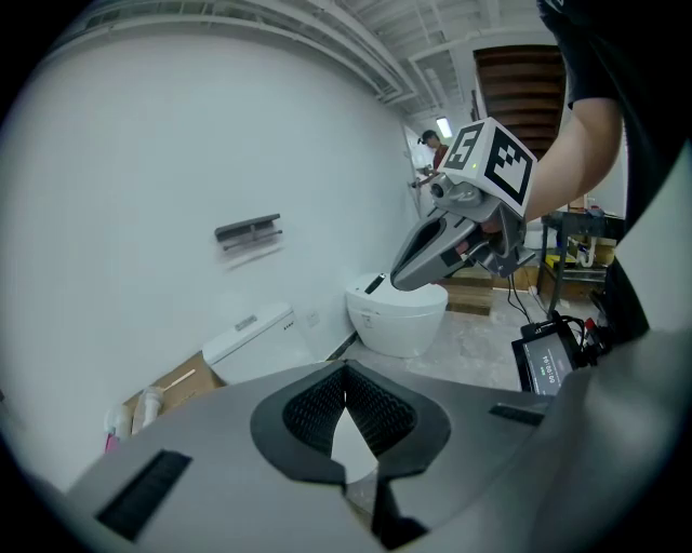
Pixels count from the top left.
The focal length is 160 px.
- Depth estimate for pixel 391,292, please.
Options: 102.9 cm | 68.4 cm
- 102.9 cm
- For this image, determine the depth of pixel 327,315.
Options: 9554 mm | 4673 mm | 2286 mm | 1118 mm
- 1118 mm
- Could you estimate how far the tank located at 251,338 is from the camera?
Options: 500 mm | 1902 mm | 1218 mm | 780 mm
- 500 mm
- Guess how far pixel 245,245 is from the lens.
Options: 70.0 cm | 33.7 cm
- 70.0 cm
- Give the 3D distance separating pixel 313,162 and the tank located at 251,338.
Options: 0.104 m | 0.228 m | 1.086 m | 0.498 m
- 1.086 m
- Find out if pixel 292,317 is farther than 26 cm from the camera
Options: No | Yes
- Yes
